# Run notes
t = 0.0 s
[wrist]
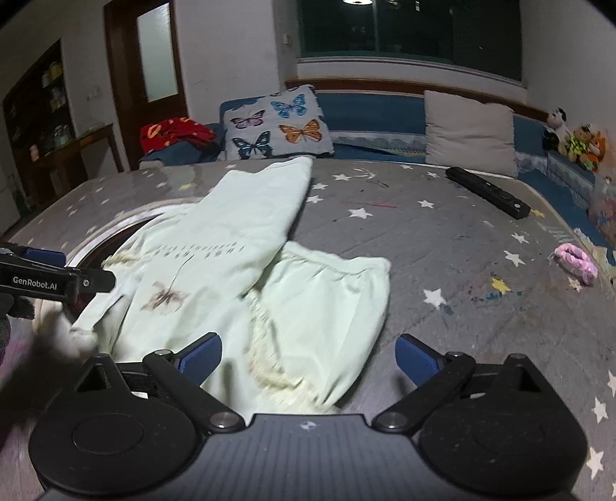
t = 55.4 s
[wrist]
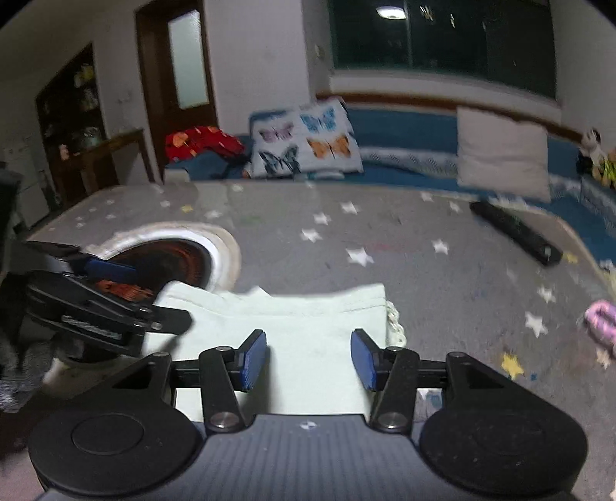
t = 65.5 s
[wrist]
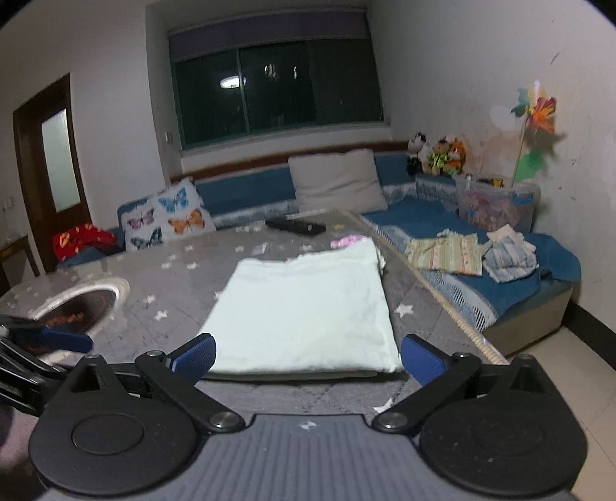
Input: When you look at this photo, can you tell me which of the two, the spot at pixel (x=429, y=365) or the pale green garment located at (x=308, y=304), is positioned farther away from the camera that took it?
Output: The pale green garment located at (x=308, y=304).
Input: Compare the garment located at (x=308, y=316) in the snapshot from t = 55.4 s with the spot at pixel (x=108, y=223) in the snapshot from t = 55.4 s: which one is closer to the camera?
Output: The garment located at (x=308, y=316) in the snapshot from t = 55.4 s.
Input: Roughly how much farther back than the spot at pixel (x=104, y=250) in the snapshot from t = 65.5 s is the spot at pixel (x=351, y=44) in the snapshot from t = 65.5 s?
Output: 27.0 inches.
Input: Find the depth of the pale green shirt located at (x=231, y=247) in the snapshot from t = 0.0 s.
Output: 10.4 inches.
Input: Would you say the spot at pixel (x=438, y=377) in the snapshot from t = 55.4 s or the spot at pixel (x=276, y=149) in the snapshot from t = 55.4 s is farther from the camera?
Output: The spot at pixel (x=276, y=149) in the snapshot from t = 55.4 s.
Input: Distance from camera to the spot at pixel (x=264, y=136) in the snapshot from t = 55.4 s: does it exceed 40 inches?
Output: Yep.
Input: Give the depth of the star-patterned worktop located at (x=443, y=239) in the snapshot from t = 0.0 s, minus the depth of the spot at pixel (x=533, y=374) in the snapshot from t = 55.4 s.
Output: 5.4 inches.
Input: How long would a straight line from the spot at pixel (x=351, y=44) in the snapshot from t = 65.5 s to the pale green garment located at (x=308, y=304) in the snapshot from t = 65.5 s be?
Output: 122.4 inches.
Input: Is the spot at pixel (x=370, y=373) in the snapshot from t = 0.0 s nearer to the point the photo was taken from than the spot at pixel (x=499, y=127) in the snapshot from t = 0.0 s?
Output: Yep.
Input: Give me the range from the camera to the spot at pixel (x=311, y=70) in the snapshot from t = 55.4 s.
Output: 66.4 inches.
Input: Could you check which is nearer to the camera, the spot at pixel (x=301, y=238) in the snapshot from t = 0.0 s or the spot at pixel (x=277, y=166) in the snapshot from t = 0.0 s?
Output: The spot at pixel (x=301, y=238) in the snapshot from t = 0.0 s.
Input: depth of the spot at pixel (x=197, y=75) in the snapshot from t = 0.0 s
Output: 68.1 inches.
